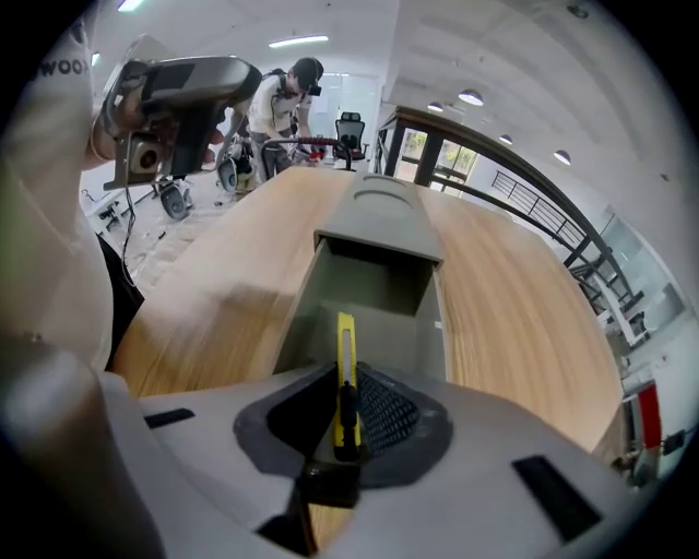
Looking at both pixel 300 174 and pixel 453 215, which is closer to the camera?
pixel 453 215

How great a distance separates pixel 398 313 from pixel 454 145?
344.42 inches

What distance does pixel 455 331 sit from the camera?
17.2 centimetres

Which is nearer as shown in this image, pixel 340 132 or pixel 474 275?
pixel 474 275

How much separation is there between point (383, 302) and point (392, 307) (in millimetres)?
11

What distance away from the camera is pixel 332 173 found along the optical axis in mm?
490

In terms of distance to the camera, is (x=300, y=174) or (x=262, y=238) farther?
(x=300, y=174)

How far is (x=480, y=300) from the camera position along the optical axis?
0.682 ft

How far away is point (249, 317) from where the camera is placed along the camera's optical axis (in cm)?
15.2

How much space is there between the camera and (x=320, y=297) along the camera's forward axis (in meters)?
0.169

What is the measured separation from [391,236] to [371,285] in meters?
0.063

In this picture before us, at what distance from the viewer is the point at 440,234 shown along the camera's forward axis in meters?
0.319

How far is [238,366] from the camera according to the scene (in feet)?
0.390

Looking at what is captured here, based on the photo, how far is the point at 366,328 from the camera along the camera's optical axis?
0.157 meters

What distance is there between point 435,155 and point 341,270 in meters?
0.698

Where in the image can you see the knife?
[345,367]

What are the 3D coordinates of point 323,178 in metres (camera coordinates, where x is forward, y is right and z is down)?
(0.447, -0.075, -0.311)

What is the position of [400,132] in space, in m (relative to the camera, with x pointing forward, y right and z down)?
(0.497, 0.201, -0.582)
